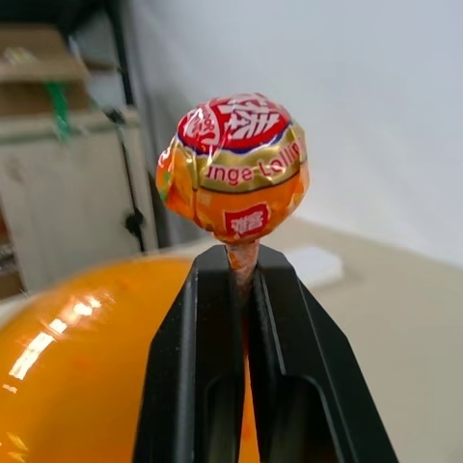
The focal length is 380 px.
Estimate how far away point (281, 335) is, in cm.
6.3
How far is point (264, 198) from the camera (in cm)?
6.9
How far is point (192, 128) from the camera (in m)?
0.074
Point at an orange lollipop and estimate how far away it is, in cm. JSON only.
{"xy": [231, 167], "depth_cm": 6.8}
